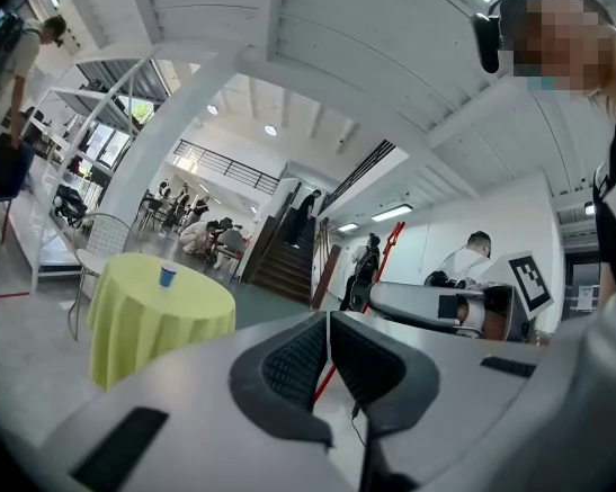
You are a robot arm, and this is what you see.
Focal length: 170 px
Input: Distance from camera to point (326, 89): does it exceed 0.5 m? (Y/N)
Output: Y
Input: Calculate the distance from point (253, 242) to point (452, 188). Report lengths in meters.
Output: About 3.42 m
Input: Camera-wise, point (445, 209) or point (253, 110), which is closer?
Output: Point (445, 209)
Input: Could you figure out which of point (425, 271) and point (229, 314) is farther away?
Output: Point (425, 271)
